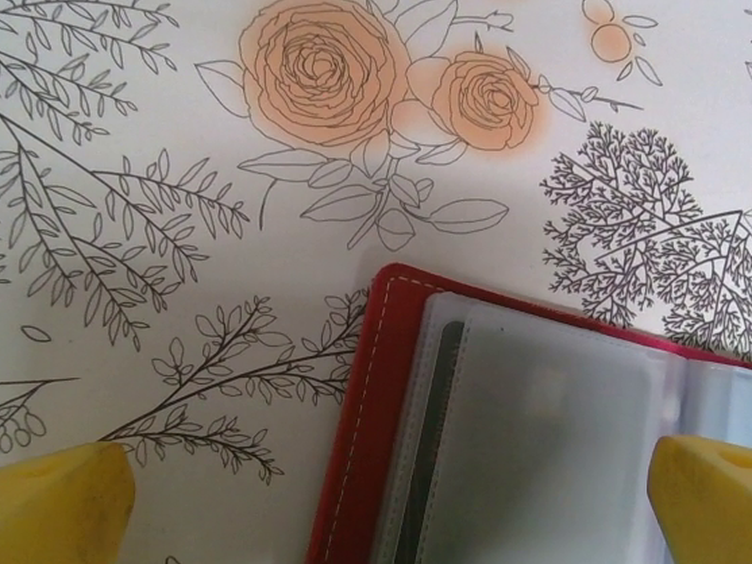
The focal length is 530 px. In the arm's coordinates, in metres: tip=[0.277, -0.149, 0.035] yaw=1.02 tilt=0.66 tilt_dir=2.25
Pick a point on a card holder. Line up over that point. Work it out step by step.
Card holder: pixel (525, 447)
Going straight down, the gripper lands at: (365, 444)
Gap right in the picture ~ 0.038 m
Gap up in the picture ~ -0.003 m
Picture right, in the arm's axes = (cos(yaw), sin(yaw)) = (cos(1.02), sin(1.02)) = (0.523, 0.852)
Picture up, in the arm's axes = (-sin(yaw), cos(yaw)) = (-0.852, 0.523)
Move = gap right * picture right + gap up * picture up = 0.038 * (0.523, 0.852) + (-0.003) * (-0.852, 0.523) = (0.022, 0.031) m
New position = tip + move = (0.277, -0.149) + (0.022, 0.031) = (0.299, -0.118) m
Length of the move = sqrt(0.022**2 + 0.031**2) = 0.038 m
Lined up already (within 0.02 m)? 0.038 >= 0.02, so no
